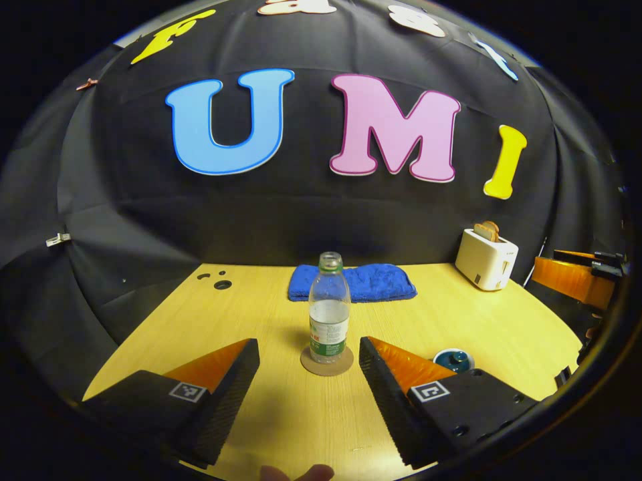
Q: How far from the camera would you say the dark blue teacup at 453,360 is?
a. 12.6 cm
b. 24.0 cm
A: a. 12.6 cm
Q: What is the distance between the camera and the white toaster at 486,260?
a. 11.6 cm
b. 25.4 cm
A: b. 25.4 cm
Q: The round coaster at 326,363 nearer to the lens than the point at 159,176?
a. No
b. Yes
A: b. Yes
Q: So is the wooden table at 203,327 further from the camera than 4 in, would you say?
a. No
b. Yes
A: b. Yes
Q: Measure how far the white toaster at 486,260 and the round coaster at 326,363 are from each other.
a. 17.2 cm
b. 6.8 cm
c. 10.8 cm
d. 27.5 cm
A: d. 27.5 cm
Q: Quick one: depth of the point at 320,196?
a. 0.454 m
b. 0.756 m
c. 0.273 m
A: c. 0.273 m
